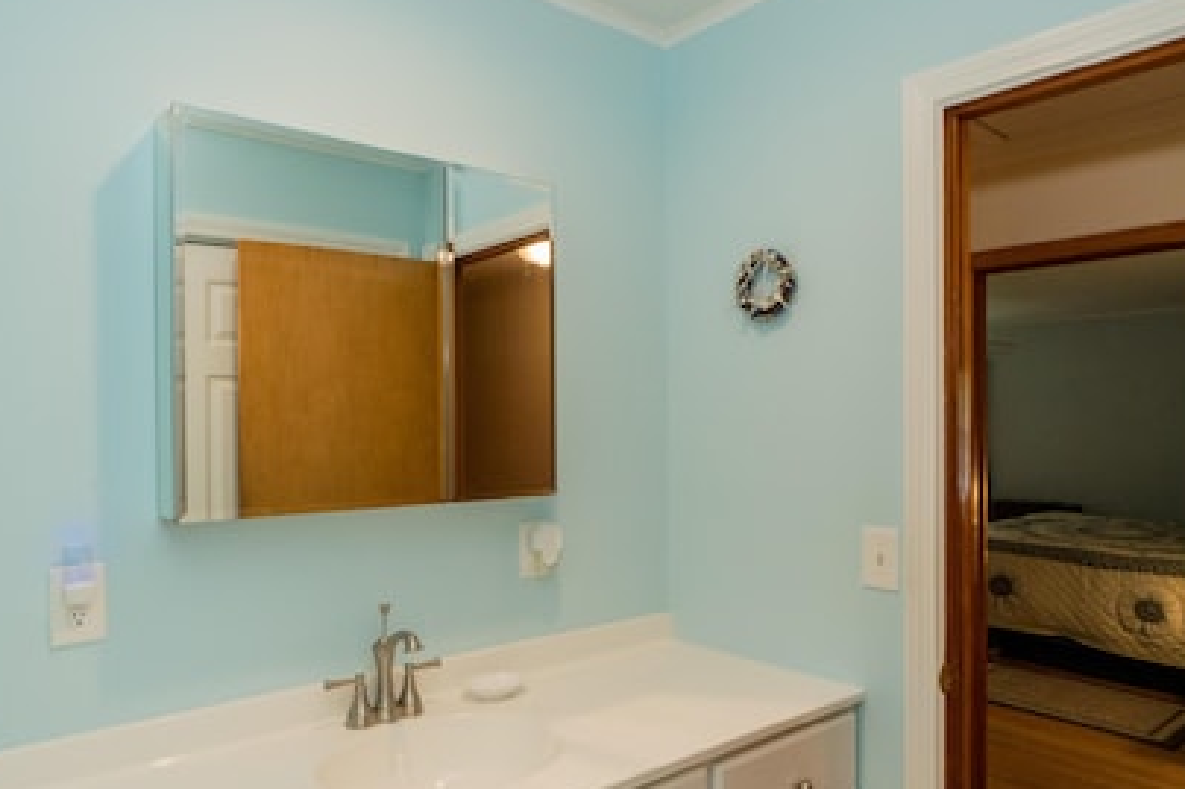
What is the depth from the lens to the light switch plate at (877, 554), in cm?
167.9
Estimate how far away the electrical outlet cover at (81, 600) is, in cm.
131.8
